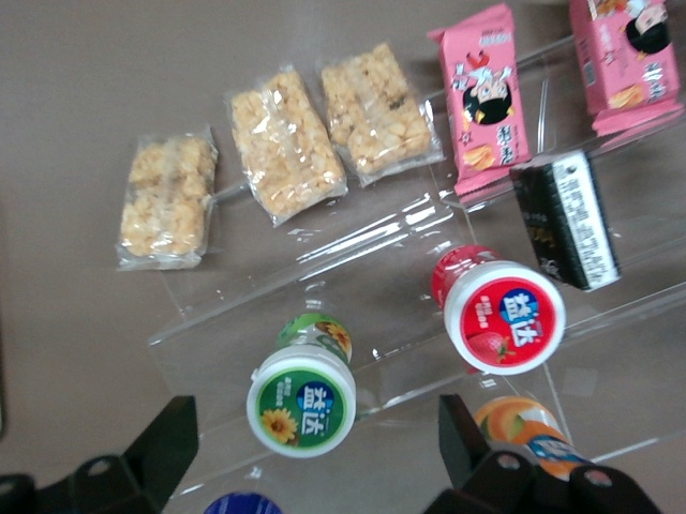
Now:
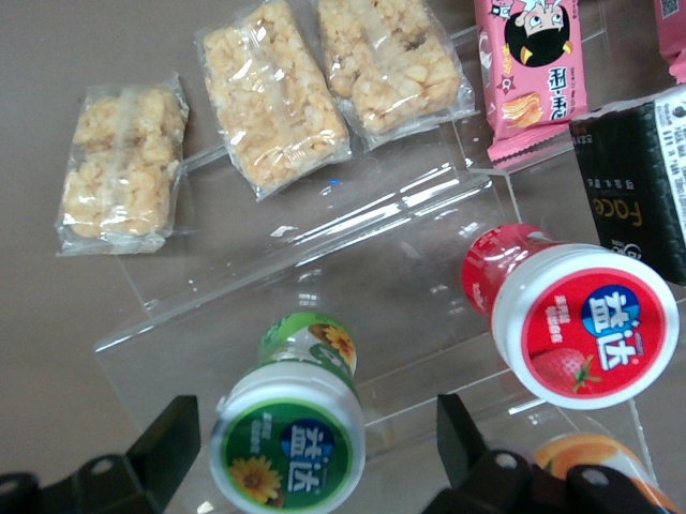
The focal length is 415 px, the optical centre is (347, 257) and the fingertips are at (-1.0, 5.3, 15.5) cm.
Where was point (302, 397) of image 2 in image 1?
[311, 366]
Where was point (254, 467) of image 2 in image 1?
[278, 416]
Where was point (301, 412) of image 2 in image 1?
[311, 377]
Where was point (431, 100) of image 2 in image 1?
[408, 149]
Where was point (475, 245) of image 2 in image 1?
[440, 262]
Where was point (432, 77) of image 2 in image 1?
[409, 132]
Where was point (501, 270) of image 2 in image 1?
[452, 279]
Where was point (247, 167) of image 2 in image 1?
[265, 201]
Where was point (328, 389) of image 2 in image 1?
[330, 362]
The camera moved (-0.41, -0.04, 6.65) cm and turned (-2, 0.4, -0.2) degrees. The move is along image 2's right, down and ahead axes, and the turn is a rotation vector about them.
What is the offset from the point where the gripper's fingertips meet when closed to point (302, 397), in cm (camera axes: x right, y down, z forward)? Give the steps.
In image 1: (311, 366)
Lens distortion: small
Corrected for the turn = (311, 366) rotated by (2, -0.4, 0.2) degrees = (308, 351)
Shift in y = 351 - 397 = -46 px
Pixels from centre = 351 - 257 = 94 px
Depth = (focal length * move down - pixels from centre * move ahead) / shift = (415 * (-0.04) - 94 * 6.65) / (-46) = (-16.6 - 625.1) / (-46) = -641.7 / (-46) = 14.0 cm
Right of the camera = (x - centre x) * depth / focal length = (302 - 347) * 14.0 / 415 = -1.5 cm
Down from the camera = (y - centre y) * depth / focal length = (397 - 257) * 14.0 / 415 = 4.7 cm
Offset = (right, down, depth) - fingertips = (-1.5, 4.7, 14.0) - (-1.0, 5.3, 15.5) = (-0.5, -0.6, -1.5) cm
Would closing now pinch that exact spot? yes
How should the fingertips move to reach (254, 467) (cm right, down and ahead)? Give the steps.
In image 1: (278, 416)
Lens distortion: small
Corrected for the turn = (278, 416) rotated by (2, -0.4, 0.2) degrees = (275, 400)
Shift in y = 400 - 467 = -67 px
Pixels from centre = 400 - 257 = 143 px
Depth = (focal length * move down - pixels from centre * move ahead) / shift = (415 * (-0.04) - 143 * 6.65) / (-67) = (-16.6 - 950.95) / (-67) = -967.55 / (-67) = 14.4 cm
Right of the camera = (x - centre x) * depth / focal length = (254 - 347) * 14.4 / 415 = -3.2 cm
Down from the camera = (y - centre y) * depth / focal length = (467 - 257) * 14.4 / 415 = 7.3 cm
Offset = (right, down, depth) - fingertips = (-3.2, 7.3, 14.4) - (-1.0, 5.3, 15.5) = (-2.2, 2.0, -1.1) cm
Would closing now pinch that exact spot? no
